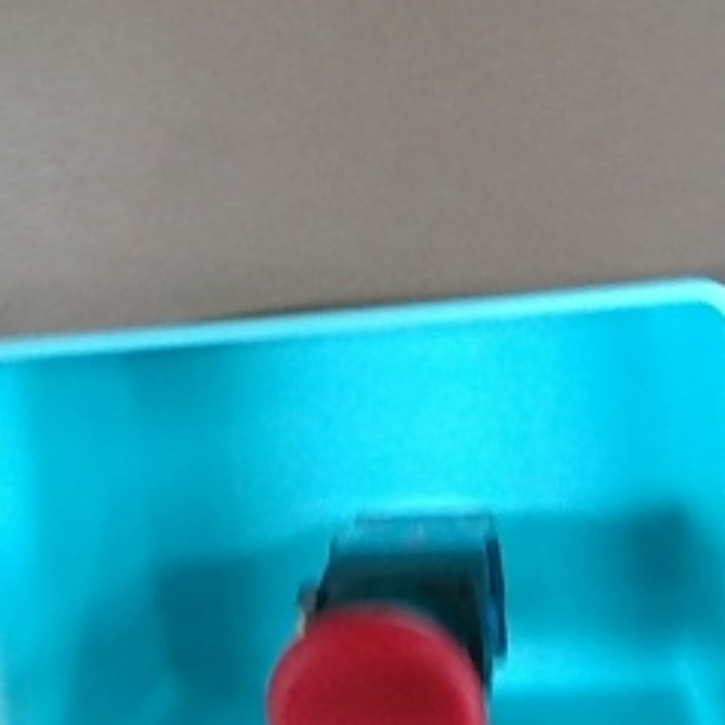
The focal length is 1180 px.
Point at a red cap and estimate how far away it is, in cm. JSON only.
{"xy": [379, 711], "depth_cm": 19.4}
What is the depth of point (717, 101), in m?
0.248
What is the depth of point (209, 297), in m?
0.273
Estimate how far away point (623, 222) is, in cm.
25.4
